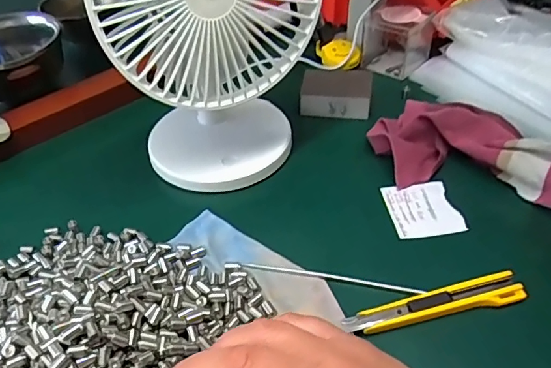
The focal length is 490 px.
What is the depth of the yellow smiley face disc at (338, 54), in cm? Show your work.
Endpoints: (316, 53), (361, 53)
Real span ≈ 5.2 cm
Apparent span = 361 - 316 = 45 px
Depth = focal length × real span / apparent span = 490 × 5.2 / 45 = 56.6 cm
